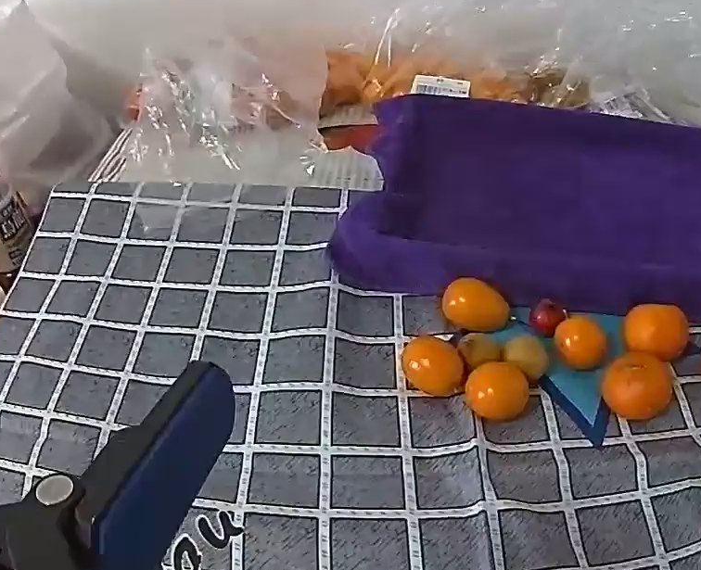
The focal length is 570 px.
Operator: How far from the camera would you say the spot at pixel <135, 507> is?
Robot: around 8 cm
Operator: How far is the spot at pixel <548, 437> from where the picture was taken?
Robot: around 29 cm
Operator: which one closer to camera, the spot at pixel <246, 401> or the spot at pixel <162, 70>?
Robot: the spot at pixel <246, 401>
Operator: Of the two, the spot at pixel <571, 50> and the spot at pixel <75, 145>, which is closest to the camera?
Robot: the spot at pixel <571, 50>
